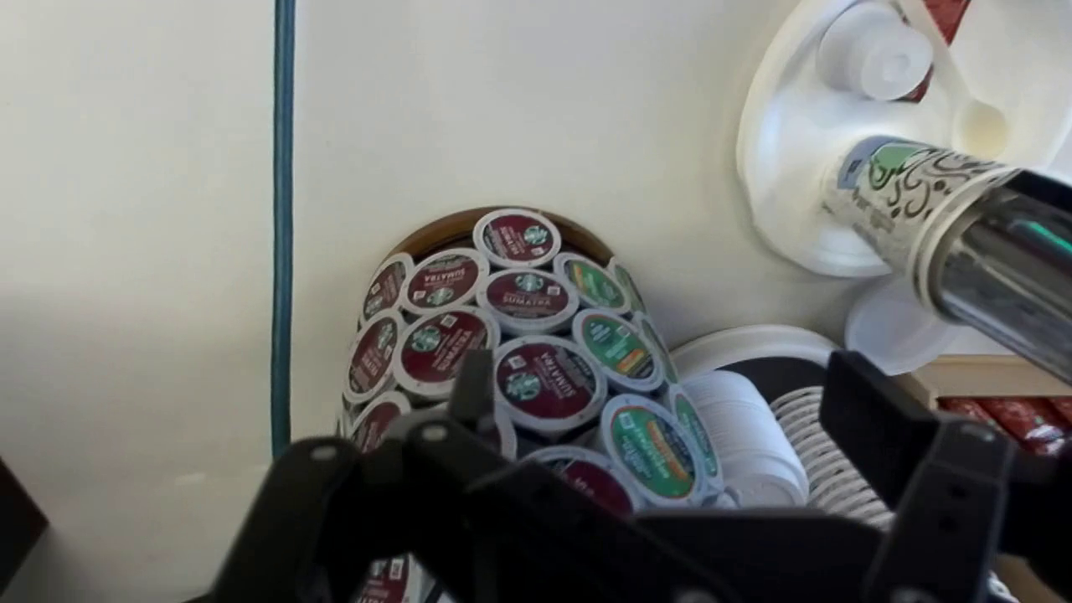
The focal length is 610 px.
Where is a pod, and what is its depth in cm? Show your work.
Pixel: (515, 235)
Opposite edges: (473, 238), (561, 238)
Size in pixels = 561 - 473 = 88 px
Physical size ≈ 5.1 cm
Distance = focal length * physical size / size in pixels = 610 * 5.1 / 88 = 35.4 cm
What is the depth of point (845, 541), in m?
0.090
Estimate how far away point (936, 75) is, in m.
0.386
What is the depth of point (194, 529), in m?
0.519
